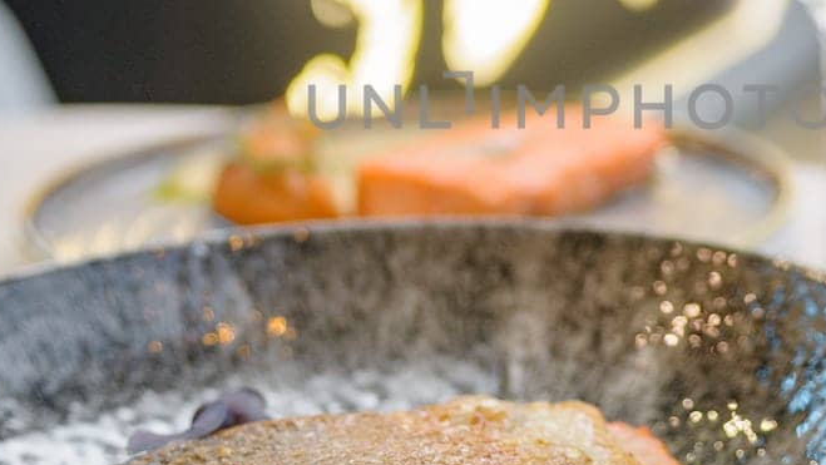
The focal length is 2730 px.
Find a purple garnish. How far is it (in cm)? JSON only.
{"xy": [204, 420], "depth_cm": 55.7}
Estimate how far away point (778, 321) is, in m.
0.602
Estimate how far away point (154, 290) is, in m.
0.625
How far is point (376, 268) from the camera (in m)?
0.642
